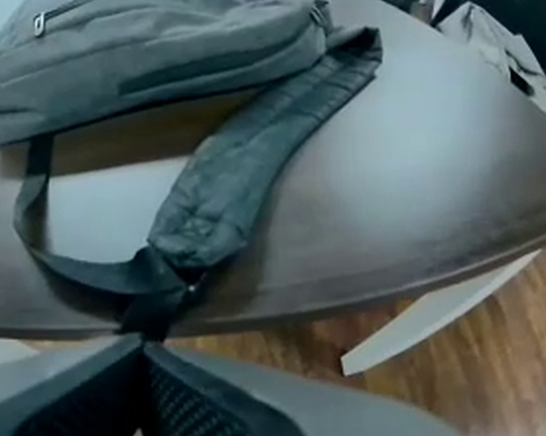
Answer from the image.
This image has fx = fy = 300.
**Question:** More than 7 centimetres between the camera and the spot at pixel [40, 316]? Reply YES or NO.
**Answer:** YES

**Question:** Guess how far the bag located at [144, 40] is from the lens.
**Answer:** That's 20.9 centimetres.

**Question:** Along the viewing direction, how far away is the spot at pixel [278, 72]?
**Answer:** 28.0 centimetres.

**Question:** the spot at pixel [71, 310] further from lens than the strap located at [251, 150]
Reply YES or NO.
**Answer:** NO

**Question:** how far is it the spot at pixel [243, 111] to the bag located at [144, 40]
**Answer:** Close to 10.7 centimetres.

